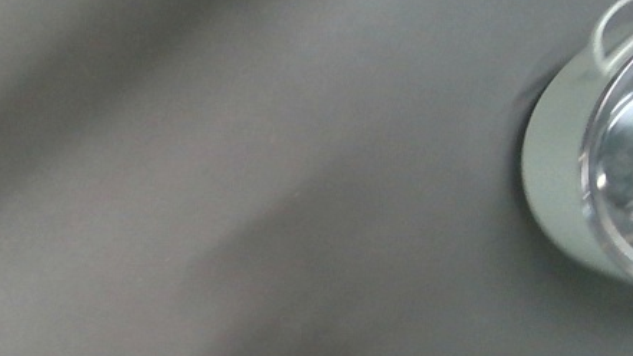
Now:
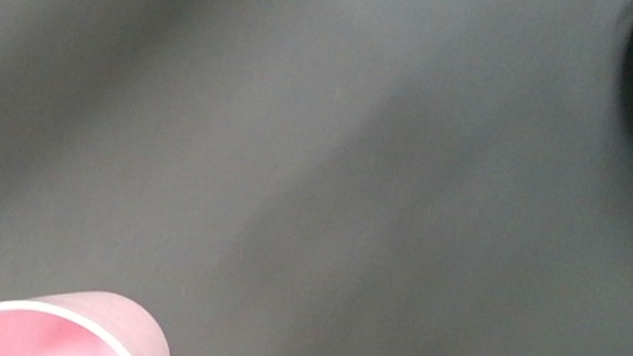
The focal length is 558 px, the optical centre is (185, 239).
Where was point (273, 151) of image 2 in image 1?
[217, 178]
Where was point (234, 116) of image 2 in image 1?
[189, 147]
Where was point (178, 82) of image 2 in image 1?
[147, 115]
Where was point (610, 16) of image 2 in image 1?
[510, 95]
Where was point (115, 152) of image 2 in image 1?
[95, 166]
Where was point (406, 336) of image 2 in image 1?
[310, 336]
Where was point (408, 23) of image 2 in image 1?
[336, 85]
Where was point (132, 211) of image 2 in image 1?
[105, 213]
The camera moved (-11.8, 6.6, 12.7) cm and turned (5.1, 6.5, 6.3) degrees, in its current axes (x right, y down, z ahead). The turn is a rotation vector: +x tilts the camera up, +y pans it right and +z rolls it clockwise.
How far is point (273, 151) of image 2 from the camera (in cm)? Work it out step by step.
Same point in image 1: (217, 178)
Lens distortion: small
Corrected for the turn = (217, 178) rotated by (-5.1, -6.5, -6.3) degrees = (150, 228)
Shift in x = 150 - 273 = -123 px
Pixels from centre = 150 - 185 = -35 px
Depth = (focal length · move right - pixels from centre · move ahead) / shift = (558 · (-11.8) - (-35) · 12.7) / (-123) = (-6584.4 - (-444.5)) / (-123) = -6139.9 / (-123) = 49.9 cm
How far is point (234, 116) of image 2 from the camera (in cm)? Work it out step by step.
Same point in image 1: (189, 147)
Lens distortion: small
Corrected for the turn = (189, 147) rotated by (-5.1, -6.5, -6.3) degrees = (118, 201)
Shift in x = 118 - 234 = -116 px
Pixels from centre = 118 - 185 = -67 px
Depth = (focal length · move right - pixels from centre · move ahead) / shift = (558 · (-11.8) - (-67) · 12.7) / (-116) = (-6584.4 - (-850.9)) / (-116) = -5733.5 / (-116) = 49.4 cm
